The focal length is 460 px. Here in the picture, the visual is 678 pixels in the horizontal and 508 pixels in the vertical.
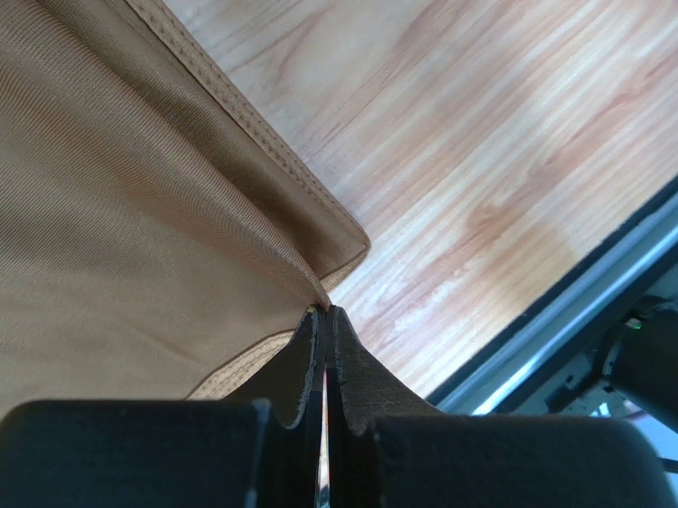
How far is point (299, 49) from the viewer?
150 mm

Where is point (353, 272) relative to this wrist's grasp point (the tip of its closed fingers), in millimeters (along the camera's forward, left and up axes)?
(46, -10, 12)

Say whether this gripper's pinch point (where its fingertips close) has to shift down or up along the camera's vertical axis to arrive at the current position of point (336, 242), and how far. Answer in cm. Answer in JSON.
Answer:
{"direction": "up", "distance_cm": 2.5}

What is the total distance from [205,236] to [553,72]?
0.528 feet

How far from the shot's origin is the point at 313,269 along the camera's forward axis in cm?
18.4

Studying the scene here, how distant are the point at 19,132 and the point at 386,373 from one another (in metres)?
0.12

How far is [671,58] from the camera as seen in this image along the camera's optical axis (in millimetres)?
226

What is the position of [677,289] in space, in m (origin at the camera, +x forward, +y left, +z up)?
(0.300, -0.220, -0.023)

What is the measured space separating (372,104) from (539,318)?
0.17 meters

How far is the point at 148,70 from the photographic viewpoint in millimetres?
134

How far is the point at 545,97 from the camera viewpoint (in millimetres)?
202

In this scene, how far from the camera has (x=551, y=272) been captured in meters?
0.25

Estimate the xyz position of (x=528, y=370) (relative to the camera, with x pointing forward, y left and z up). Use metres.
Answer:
(0.277, -0.114, -0.070)

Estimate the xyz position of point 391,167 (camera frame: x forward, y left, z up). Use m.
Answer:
(0.183, -0.021, 0.034)

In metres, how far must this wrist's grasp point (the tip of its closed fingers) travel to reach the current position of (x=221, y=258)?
0.05

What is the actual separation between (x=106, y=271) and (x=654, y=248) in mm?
304

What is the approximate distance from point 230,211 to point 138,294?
0.151 ft

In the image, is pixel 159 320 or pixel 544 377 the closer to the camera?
pixel 159 320

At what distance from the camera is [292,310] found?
0.613ft

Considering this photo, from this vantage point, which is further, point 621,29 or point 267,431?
point 621,29

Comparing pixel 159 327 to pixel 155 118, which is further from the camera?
pixel 159 327

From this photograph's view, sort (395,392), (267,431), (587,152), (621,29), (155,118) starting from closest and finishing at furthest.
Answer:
(267,431)
(395,392)
(155,118)
(621,29)
(587,152)

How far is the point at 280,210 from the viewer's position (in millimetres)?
169

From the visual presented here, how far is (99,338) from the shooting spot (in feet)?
0.53

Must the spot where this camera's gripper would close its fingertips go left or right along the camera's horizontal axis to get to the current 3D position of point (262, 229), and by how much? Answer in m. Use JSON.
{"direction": "left", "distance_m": 0.022}

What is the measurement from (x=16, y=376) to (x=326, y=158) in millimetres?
134

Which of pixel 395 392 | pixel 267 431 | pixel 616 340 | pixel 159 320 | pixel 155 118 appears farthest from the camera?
pixel 616 340
